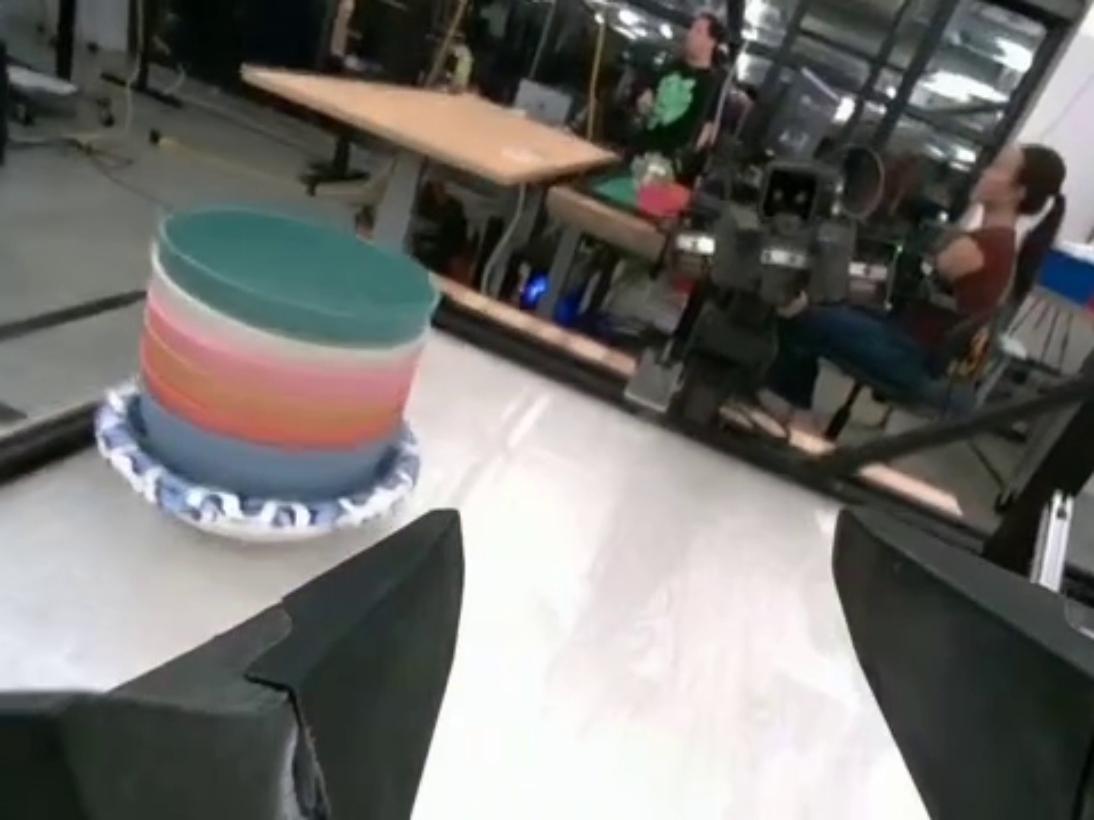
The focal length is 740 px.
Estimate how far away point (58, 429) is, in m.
0.460
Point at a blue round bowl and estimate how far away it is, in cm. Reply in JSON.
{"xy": [226, 463], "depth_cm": 40.2}
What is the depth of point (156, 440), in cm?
41.1
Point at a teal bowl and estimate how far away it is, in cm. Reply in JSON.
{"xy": [279, 269], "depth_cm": 46.4}
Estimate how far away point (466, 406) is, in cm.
72.5
